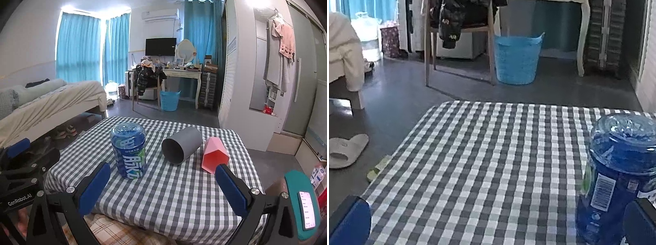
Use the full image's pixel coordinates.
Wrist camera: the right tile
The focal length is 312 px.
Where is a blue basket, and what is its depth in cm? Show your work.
Pixel: (517, 59)
Opposite edges: (495, 60), (539, 59)
Span in pixels = sqrt((539 - 495)^2 + (60 - 59)^2) = 44 px
Actual span: about 31.1 cm
Distance = focal length * actual span / span in pixels = 312 * 31.1 / 44 = 220.5 cm
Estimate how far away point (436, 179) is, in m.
0.349
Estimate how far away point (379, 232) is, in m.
0.266
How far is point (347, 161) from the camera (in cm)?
122.7
